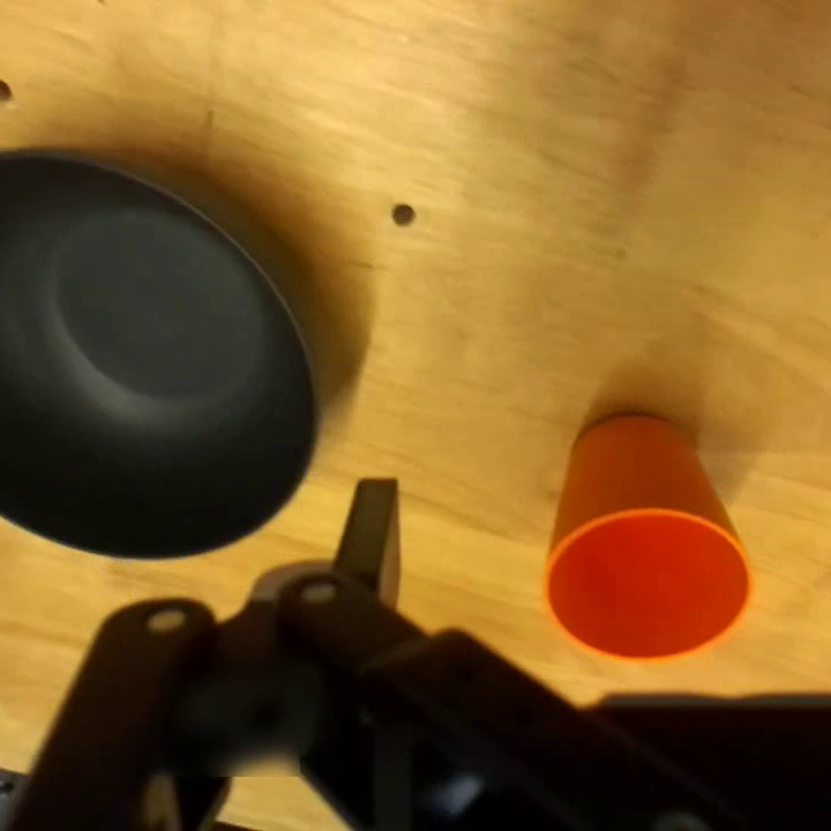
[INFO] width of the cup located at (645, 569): 7.3 centimetres.
